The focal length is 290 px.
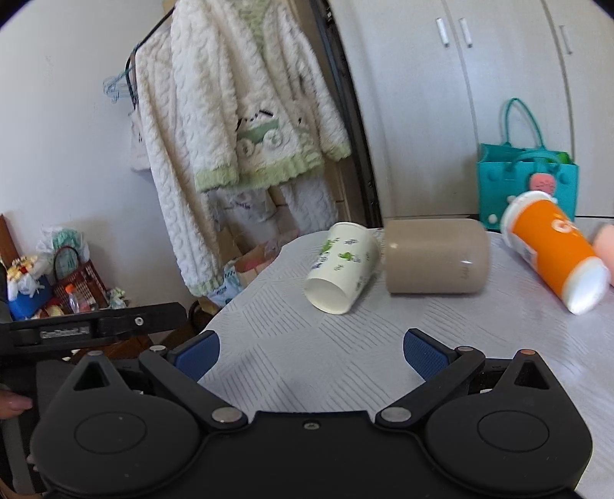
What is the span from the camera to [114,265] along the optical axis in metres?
1.07

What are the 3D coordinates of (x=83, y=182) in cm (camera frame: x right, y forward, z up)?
(-96.7, 89.4, 36.2)

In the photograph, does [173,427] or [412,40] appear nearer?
[173,427]

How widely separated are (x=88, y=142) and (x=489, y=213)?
4.959 feet

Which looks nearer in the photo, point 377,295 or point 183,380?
point 183,380

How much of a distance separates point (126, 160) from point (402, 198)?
1208mm

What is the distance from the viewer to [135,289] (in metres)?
1.17

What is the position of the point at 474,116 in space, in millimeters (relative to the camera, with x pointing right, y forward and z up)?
(486, 658, 449)

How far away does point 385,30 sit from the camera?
614 millimetres

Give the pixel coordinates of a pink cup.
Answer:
[606,244]

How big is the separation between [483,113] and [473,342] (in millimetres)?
771

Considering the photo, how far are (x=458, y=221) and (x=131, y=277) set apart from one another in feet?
4.40

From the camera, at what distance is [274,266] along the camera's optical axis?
408mm

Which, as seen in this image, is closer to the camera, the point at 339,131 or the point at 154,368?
the point at 154,368

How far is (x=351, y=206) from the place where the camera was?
116.5 cm

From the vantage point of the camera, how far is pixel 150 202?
1.22 m

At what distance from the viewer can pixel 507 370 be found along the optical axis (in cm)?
6.7

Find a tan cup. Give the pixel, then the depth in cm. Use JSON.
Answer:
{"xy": [436, 261], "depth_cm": 24.1}

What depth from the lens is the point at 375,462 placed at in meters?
0.04
